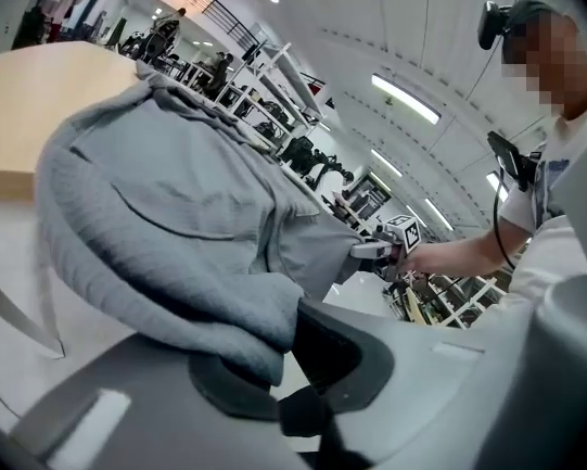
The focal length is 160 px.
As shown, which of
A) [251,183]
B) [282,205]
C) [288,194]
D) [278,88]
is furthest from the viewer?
[278,88]

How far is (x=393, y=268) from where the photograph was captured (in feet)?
1.215

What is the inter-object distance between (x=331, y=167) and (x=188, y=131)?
2192 mm

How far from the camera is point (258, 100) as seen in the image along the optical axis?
7.047 feet

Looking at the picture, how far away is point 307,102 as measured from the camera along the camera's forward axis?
290.8 cm

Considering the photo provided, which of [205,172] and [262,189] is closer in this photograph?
[205,172]

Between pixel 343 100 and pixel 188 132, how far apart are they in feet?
16.475

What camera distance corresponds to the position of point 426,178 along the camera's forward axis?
3.703m

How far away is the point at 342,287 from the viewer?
2193 mm

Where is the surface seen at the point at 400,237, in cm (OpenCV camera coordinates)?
(25.0, 0.9, 34.8)

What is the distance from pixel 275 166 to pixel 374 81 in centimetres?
280.7

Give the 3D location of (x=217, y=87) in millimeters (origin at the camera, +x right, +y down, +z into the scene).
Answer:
(-1299, -2568, 2023)

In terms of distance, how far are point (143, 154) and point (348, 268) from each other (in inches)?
16.14

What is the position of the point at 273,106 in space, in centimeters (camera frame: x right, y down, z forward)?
(-32.4, -230.7, 243.2)

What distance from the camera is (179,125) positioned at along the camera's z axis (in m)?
0.185

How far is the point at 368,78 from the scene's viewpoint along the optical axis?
2.185m

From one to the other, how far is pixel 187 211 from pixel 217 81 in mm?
3433

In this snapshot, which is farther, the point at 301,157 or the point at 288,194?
the point at 301,157

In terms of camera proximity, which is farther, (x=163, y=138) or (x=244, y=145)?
(x=244, y=145)

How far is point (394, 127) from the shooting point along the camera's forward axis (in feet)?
9.788

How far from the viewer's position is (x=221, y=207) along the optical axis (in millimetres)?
166

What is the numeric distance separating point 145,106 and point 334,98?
5.204 metres

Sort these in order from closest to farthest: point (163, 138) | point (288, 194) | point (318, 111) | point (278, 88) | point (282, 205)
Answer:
point (163, 138)
point (282, 205)
point (288, 194)
point (278, 88)
point (318, 111)
